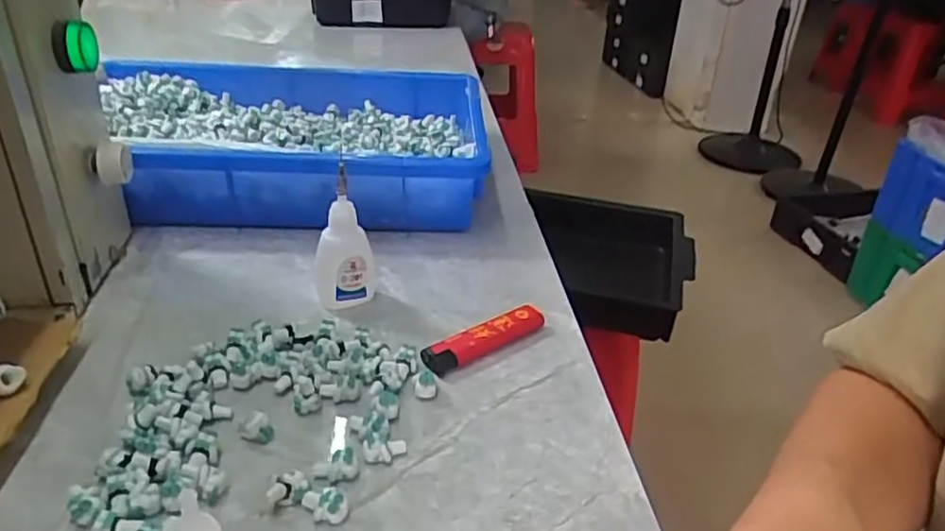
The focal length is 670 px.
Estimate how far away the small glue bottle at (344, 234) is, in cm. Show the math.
Endpoints: (341, 153), (351, 307)
Real size ≈ 9.1 cm
Size in pixels = √((351 − 341)² + (307 − 153)²) = 154 px
Depth = focal length × real size / size in pixels = 670 × 9.1 / 154 = 39.6 cm
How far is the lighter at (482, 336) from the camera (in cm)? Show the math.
Endpoints: (426, 365), (541, 312)
Real size ≈ 7.2 cm
Size in pixels = √((541 − 426)² + (365 − 312)²) = 127 px
Depth = focal length × real size / size in pixels = 670 × 7.2 / 127 = 38.0 cm
